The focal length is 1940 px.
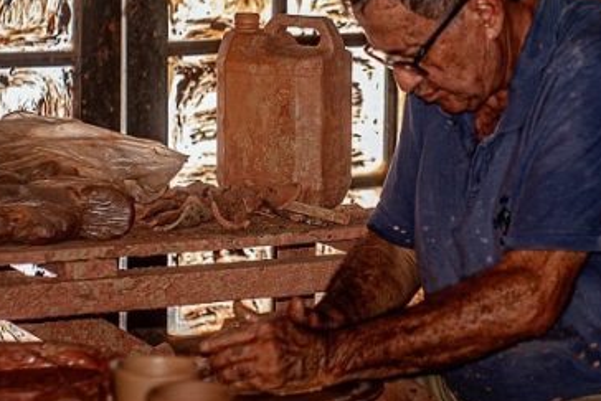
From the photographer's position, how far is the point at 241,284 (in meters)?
5.25

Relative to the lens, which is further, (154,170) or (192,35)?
(192,35)

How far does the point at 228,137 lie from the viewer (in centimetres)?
575

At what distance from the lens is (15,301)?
495 centimetres

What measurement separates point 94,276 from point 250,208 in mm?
550

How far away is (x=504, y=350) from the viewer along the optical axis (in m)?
4.05

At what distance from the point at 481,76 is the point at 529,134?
18 cm

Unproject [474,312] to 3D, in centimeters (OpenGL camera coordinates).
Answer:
(34, -22, -383)

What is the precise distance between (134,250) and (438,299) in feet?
4.60

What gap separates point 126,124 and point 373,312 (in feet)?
7.25

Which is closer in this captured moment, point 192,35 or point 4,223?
point 4,223

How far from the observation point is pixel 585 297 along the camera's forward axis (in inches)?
158

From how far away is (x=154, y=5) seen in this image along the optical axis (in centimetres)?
644

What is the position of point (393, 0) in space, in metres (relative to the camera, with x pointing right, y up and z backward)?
(0.19, 0.41, -4.01)

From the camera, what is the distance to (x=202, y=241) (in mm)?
5225

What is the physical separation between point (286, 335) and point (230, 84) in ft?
6.51

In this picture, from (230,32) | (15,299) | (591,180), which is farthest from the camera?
(230,32)

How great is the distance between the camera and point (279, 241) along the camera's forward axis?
17.5ft

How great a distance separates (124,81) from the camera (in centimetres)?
644

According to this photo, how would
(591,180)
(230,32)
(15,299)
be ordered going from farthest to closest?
1. (230,32)
2. (15,299)
3. (591,180)

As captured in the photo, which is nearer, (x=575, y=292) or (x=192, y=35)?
(x=575, y=292)

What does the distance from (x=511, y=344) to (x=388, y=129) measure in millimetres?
3174

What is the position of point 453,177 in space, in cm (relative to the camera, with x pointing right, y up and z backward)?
(34, 5, -427)
